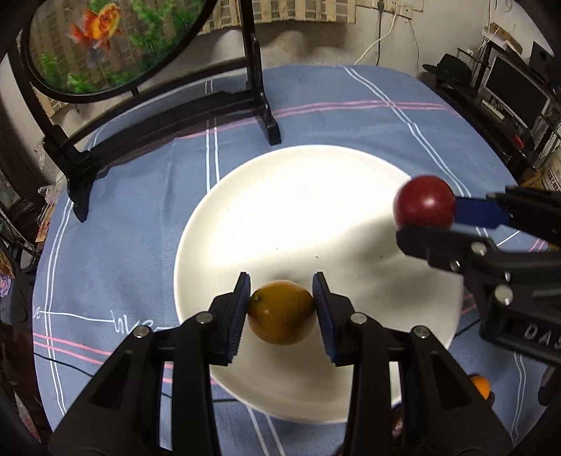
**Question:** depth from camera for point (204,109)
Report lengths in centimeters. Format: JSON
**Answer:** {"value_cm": 27.4}

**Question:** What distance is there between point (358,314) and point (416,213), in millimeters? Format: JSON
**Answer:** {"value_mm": 58}

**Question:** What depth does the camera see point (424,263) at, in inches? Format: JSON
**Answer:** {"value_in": 6.8}

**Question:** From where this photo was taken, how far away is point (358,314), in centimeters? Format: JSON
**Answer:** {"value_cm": 7.8}

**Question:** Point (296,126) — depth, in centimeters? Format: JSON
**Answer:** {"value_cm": 29.2}

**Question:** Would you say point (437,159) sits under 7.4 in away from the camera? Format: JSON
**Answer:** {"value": false}

